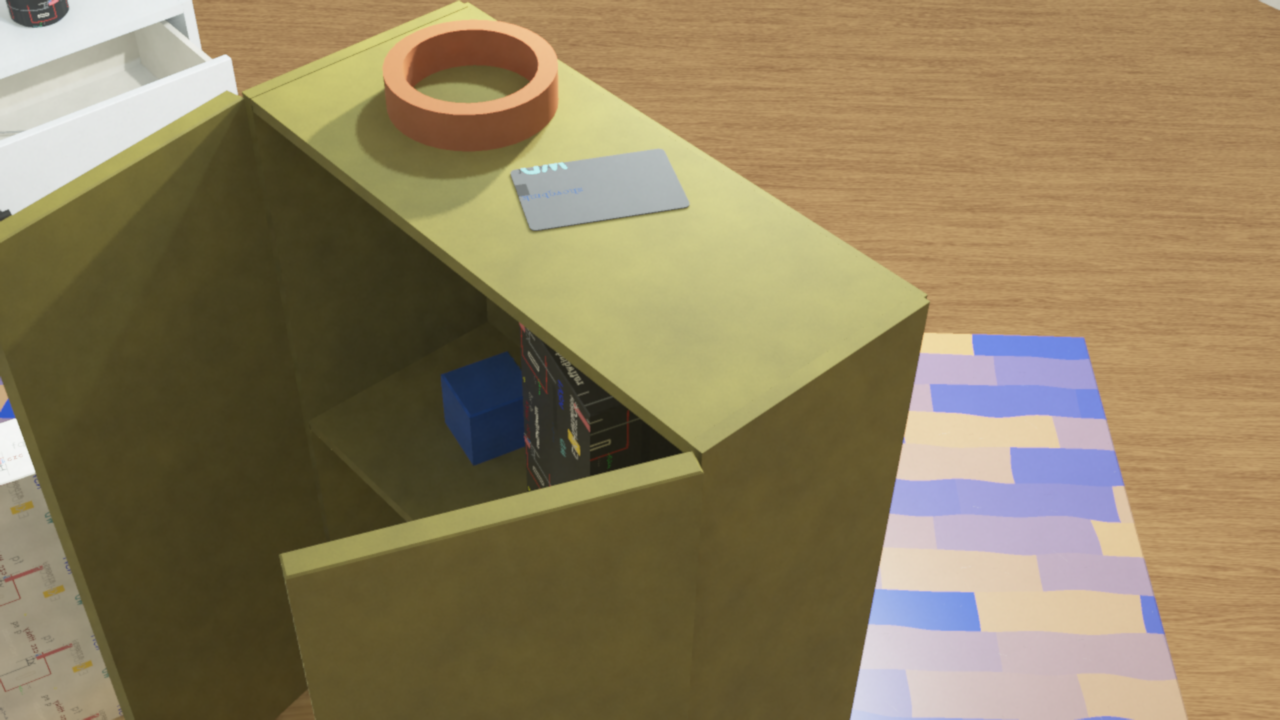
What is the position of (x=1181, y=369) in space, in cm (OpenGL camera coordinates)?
(94.9, -1.7, -273.2)

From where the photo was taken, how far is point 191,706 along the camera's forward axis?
3.609 ft

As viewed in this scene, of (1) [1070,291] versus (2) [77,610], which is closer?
(2) [77,610]

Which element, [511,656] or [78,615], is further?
[78,615]

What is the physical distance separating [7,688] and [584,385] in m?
0.553

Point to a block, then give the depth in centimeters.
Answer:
[485,407], 100.8 centimeters

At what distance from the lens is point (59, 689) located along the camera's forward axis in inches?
45.29

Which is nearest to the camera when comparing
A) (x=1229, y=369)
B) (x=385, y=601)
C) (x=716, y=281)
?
(x=385, y=601)

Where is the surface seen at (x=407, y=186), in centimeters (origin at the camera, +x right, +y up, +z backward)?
(-12.4, 9.2, -82.8)

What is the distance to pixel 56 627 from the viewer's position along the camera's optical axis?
3.642ft

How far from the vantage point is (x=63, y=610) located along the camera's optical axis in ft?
3.620

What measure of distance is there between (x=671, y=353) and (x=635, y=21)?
2.920 meters

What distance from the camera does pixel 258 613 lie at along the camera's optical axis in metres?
1.120

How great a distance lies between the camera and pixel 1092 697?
1233 millimetres

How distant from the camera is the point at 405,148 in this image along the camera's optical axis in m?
0.853

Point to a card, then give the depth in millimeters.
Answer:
(598,189), 828 millimeters

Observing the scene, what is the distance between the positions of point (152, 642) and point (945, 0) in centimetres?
299.4

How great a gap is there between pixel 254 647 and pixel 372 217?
0.346 metres

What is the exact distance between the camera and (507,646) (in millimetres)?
715
